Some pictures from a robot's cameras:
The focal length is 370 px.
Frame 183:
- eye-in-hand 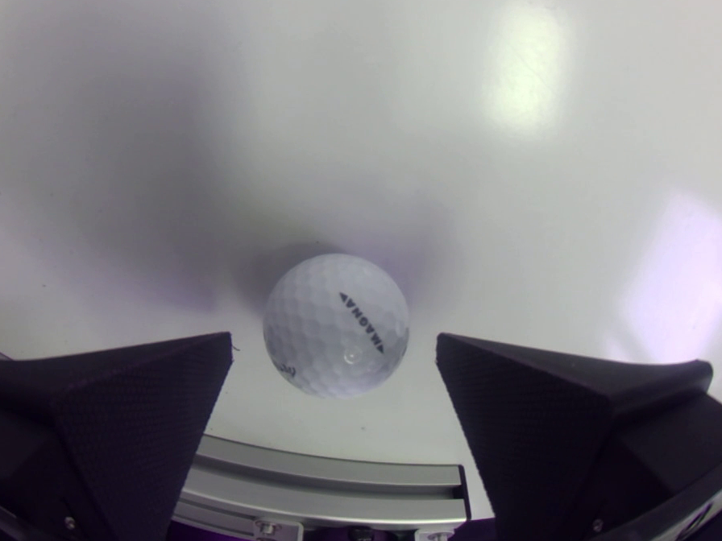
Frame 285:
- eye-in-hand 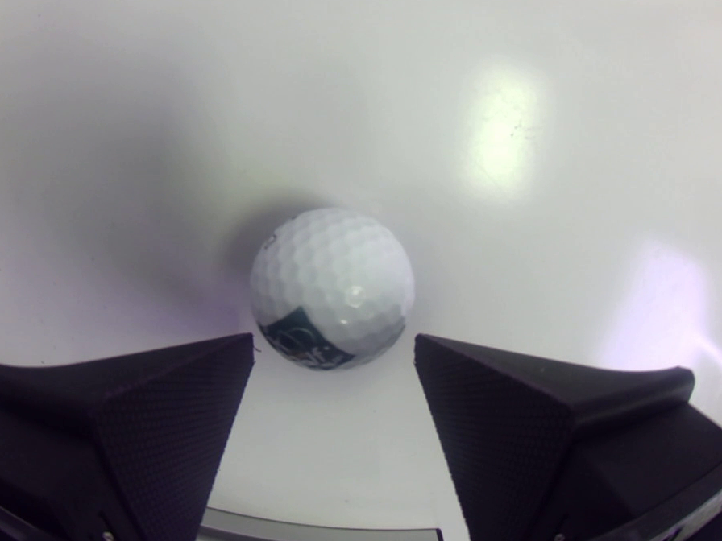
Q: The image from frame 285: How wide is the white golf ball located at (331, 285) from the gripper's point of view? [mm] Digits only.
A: 47
